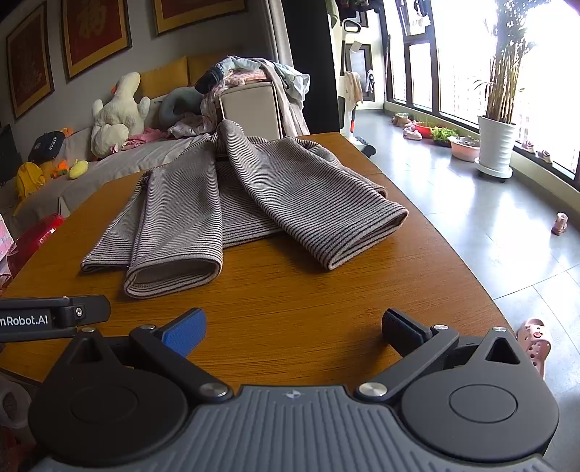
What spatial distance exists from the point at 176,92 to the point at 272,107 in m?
0.84

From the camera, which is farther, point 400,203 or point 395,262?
point 400,203

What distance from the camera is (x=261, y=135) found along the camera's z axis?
1.12 metres

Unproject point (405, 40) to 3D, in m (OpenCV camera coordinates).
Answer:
(1.503, -2.764, 2.608)

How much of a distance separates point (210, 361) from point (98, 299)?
0.289 feet

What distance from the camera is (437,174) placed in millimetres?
1651

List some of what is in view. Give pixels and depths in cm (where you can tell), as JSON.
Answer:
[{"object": "pink slipper", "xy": [533, 341]}, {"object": "potted plant", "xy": [497, 145], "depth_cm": 136.4}]

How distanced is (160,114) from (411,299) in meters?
1.80

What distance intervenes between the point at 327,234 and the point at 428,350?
0.481 ft

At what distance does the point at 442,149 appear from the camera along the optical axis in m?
2.10

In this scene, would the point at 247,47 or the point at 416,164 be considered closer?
the point at 247,47

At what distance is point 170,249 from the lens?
0.20m

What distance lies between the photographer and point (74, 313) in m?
0.11

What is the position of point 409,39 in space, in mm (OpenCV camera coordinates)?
(1509, -2680, 2494)

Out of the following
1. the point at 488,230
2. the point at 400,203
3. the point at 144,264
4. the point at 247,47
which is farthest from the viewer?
the point at 247,47

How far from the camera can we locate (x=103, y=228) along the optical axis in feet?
1.08

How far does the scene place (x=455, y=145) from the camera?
1861 millimetres

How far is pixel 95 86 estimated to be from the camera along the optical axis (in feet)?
4.77
